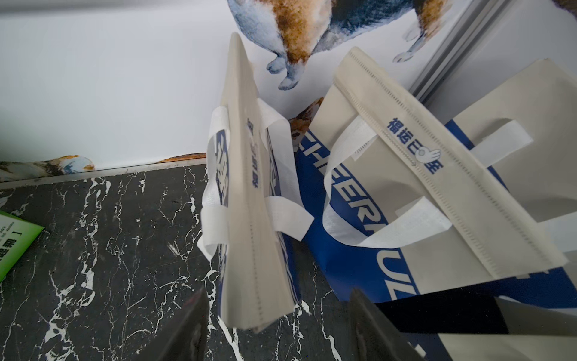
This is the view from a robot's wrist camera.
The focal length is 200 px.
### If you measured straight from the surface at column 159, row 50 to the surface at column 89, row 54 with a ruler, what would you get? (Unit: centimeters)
8.0 cm

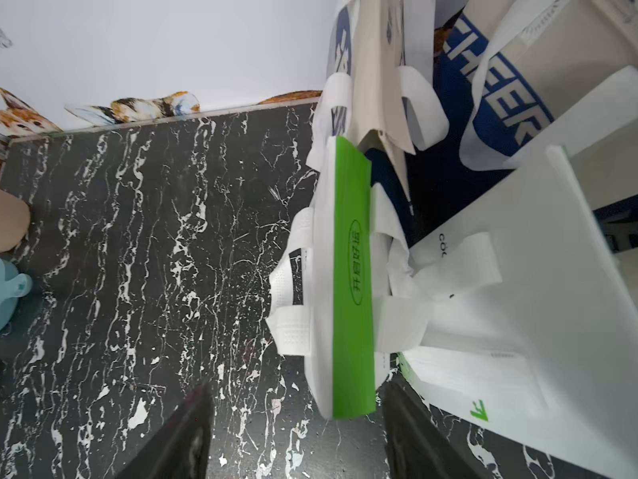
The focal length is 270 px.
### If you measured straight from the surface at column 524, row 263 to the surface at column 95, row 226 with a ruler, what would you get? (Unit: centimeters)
60.8 cm

